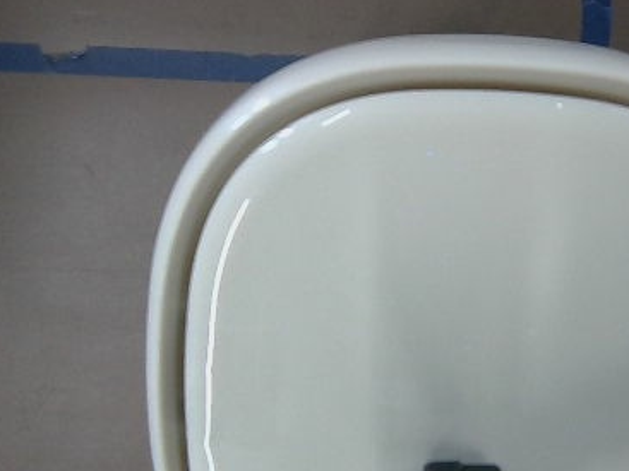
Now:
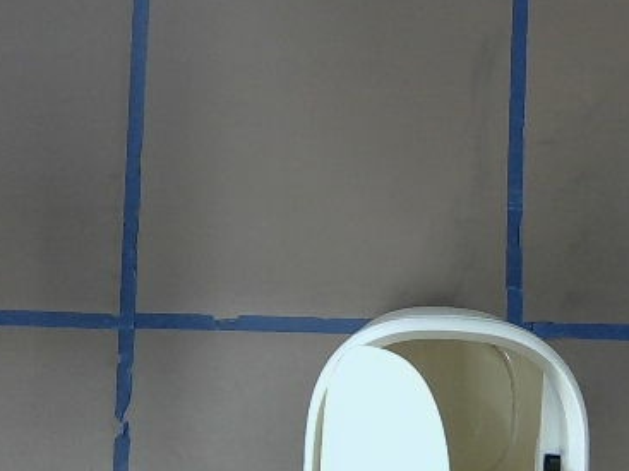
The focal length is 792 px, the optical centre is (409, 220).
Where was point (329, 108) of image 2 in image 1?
out of view
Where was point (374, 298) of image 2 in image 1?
[337, 19]
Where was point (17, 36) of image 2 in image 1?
out of view
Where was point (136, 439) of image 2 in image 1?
out of view
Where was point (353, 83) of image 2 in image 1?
out of view
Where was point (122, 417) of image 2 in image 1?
out of view
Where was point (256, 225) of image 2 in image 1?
out of view
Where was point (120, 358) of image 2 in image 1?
out of view
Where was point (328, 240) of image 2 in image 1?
out of view
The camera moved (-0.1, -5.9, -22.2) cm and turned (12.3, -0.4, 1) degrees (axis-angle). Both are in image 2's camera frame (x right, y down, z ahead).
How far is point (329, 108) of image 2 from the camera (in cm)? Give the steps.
In image 1: out of view, so can't triangulate
Depth by eye ~ 50.1 cm
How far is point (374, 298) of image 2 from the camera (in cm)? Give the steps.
In image 1: (337, 19)
Lens distortion: small
Without the rotation = (337, 19) rotated by (-12.3, 0.4, -1) degrees = (343, 194)
Shift in y = 194 - 298 = -104 px
Pixels from centre = 194 - 220 = -26 px
Depth = (focal length * move down - pixels from centre * move ahead) / shift = (792 * (-5.9) - (-26) * (-22.2)) / (-104) = (-4672.8 - 577.2) / (-104) = -5250 / (-104) = 50.5 cm
